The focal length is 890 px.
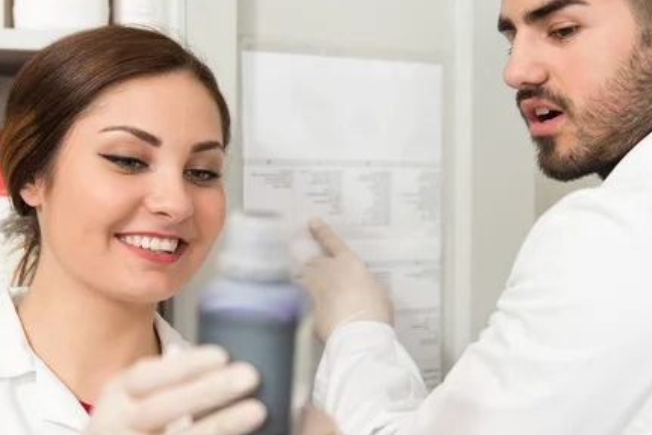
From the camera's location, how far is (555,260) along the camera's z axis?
1057 millimetres

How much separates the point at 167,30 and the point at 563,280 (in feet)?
2.14

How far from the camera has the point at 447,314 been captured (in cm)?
153

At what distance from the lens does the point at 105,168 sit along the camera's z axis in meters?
1.05

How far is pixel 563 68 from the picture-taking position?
124 centimetres

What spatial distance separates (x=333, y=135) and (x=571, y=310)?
54 centimetres

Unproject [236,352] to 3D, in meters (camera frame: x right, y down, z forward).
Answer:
(-0.06, 0.09, 0.59)

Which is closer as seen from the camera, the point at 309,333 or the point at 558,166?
the point at 309,333

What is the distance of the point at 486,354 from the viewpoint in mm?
1094

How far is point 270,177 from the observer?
1.38 metres

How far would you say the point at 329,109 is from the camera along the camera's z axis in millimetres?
1424

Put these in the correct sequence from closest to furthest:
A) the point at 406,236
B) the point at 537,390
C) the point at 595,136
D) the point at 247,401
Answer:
the point at 247,401 < the point at 537,390 < the point at 595,136 < the point at 406,236

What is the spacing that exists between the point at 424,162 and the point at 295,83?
27 centimetres

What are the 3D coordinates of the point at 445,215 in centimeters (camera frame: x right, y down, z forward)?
(21, 0, 154)

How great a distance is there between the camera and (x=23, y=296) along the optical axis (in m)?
1.25

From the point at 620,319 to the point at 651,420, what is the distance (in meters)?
0.13

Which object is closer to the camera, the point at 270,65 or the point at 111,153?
the point at 111,153

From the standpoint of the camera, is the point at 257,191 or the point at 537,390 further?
the point at 257,191

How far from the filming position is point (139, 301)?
3.58ft

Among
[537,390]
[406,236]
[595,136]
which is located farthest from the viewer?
[406,236]

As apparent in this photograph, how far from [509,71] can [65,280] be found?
688 millimetres

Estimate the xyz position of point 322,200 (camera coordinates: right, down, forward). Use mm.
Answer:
(-5, -28, 1424)

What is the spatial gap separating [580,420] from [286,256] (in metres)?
0.58
